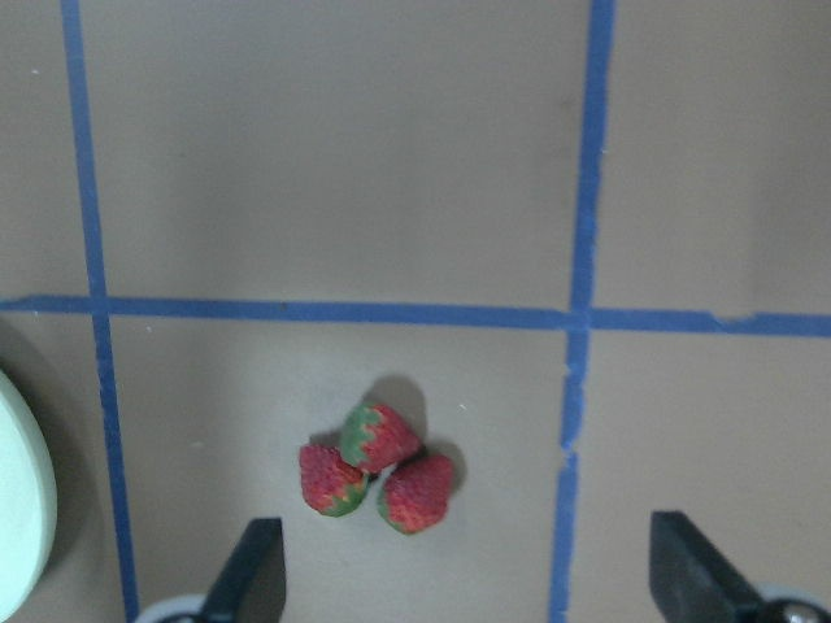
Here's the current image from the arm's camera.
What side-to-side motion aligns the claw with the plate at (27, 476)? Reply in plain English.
Measured left/right from the fingertips, the plate at (27, 476) sits 22.6 centimeters to the left.
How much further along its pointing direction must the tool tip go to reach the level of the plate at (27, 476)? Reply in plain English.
The along-axis distance from the fingertips to the plate at (27, 476) works out to 16.0 centimeters.
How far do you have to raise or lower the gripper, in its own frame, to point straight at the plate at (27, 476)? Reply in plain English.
In gripper coordinates, the vertical correction needed to align with the plate at (27, 476) is 4.8 centimeters down.
